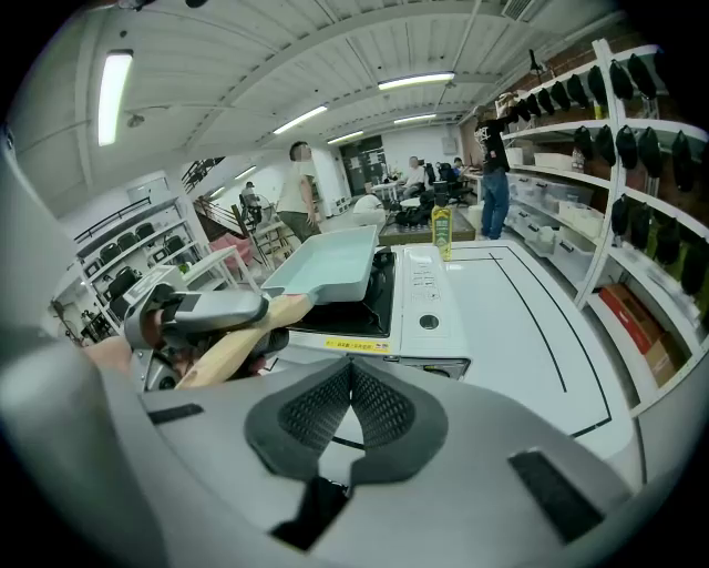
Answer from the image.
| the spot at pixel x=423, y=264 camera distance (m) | 0.29 |
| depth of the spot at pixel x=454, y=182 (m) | 3.58 |
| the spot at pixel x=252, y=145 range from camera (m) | 3.45 |
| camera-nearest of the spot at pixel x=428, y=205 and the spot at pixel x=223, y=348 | spot at pixel x=223, y=348 |
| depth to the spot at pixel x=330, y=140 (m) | 4.61 |
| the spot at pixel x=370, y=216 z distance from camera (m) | 2.97 |
